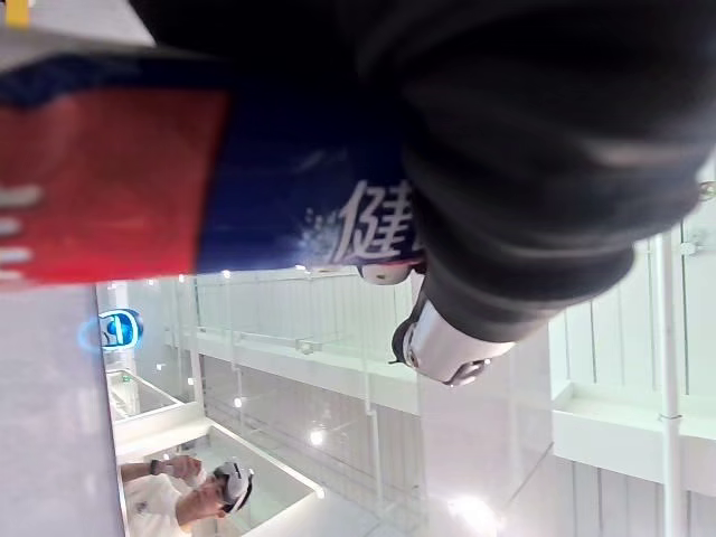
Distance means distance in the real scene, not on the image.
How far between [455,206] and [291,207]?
0.035 m

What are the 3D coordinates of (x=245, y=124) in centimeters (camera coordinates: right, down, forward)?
(-2.3, -2.9, 6.3)

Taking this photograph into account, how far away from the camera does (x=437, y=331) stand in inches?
4.85

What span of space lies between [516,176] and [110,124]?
67 mm

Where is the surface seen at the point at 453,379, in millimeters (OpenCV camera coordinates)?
(49, 57, 196)

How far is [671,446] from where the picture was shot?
1.753m

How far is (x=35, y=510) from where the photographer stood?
12.83 inches

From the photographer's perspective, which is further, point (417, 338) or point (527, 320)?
point (417, 338)

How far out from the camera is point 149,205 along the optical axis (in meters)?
0.064

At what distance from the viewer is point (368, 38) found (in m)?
0.056

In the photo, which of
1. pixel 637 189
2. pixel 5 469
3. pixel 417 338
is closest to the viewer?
pixel 637 189

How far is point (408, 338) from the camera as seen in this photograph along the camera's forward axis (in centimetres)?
21.5

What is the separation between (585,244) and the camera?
0.204ft

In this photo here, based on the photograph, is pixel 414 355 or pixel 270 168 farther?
pixel 414 355

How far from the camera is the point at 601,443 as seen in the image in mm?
2046

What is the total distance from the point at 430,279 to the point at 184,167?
0.061 m

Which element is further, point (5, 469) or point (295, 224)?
point (5, 469)

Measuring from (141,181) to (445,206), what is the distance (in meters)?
0.056

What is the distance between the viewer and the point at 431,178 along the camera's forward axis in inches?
2.55

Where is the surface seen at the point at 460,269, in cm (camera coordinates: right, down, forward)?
(2.1, -0.3, 7.7)

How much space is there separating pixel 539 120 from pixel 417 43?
0.84 inches

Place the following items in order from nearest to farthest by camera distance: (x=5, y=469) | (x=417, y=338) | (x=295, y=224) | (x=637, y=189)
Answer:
(x=637, y=189), (x=295, y=224), (x=417, y=338), (x=5, y=469)

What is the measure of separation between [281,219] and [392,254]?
0.030 metres
